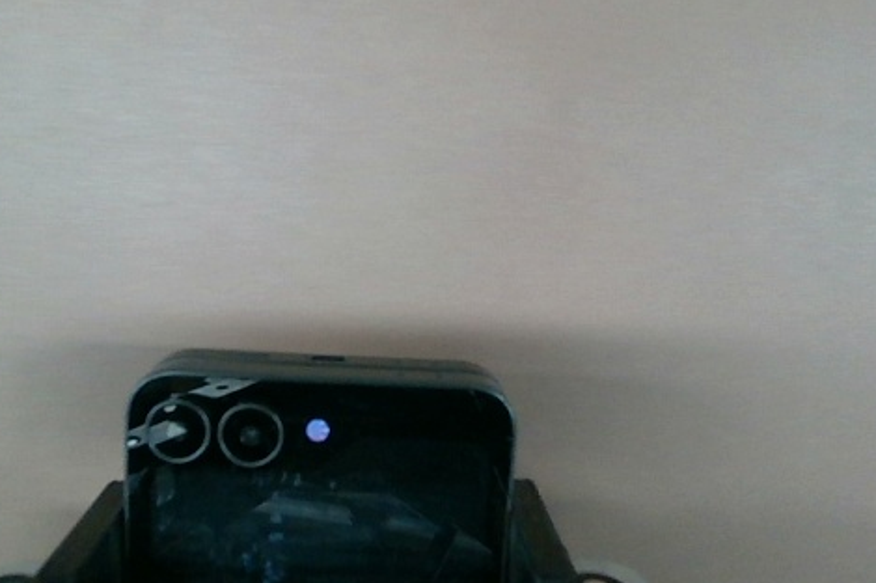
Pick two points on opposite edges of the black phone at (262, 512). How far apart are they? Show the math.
Actual span: about 6.9 cm
Edges: (127, 512), (507, 512)
Span in pixels = 507 - 127 = 380 px
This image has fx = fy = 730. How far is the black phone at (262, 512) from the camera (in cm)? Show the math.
Distance = focal length * actual span / span in pixels = 730 * 6.9 / 380 = 13.3 cm
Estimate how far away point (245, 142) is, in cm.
18.4
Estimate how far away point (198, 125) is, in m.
0.184
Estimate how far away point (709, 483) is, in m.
0.193
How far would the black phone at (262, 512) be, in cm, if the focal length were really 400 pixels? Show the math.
Distance = focal length * actual span / span in pixels = 400 * 6.9 / 380 = 7.3 cm
